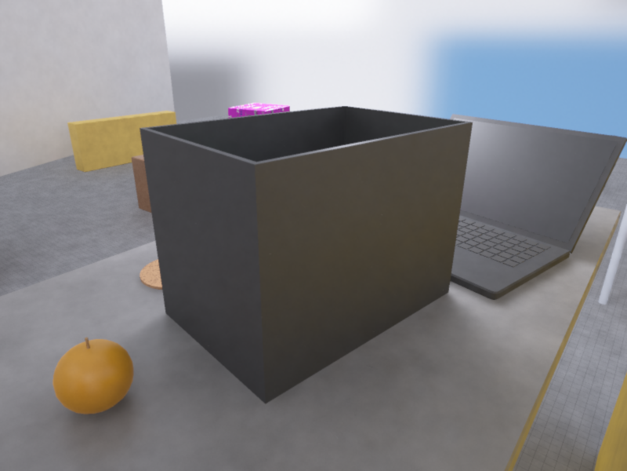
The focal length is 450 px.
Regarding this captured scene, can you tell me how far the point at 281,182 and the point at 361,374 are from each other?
216 millimetres

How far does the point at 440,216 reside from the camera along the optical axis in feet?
1.71

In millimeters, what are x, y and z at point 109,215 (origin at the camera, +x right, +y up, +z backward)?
(-1170, 115, -2578)

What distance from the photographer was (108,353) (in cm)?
38.5

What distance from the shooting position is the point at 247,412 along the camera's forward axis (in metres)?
0.40

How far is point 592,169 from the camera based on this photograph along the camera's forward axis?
0.70 metres

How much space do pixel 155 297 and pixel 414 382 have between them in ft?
1.11

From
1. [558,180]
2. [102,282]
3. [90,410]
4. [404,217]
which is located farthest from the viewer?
[558,180]

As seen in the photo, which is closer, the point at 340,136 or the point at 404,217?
the point at 404,217

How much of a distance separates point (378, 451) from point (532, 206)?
21.39 inches

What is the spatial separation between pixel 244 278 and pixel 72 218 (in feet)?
8.26

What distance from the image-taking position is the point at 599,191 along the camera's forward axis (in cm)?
68.7

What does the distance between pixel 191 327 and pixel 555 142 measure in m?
0.65

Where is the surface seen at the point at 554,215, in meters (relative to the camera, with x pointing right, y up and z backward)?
(0.385, 0.032, -0.719)

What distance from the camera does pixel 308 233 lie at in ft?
1.24

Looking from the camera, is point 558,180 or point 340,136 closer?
point 340,136

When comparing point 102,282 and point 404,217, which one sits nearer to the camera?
point 404,217

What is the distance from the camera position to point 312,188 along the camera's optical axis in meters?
0.37

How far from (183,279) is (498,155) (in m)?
0.61

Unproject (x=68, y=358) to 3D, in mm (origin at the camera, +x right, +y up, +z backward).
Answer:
(-205, -103, -377)

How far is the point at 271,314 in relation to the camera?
0.38m

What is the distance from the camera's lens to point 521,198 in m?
0.76

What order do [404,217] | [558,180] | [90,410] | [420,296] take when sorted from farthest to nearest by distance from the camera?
[558,180] > [420,296] > [404,217] > [90,410]
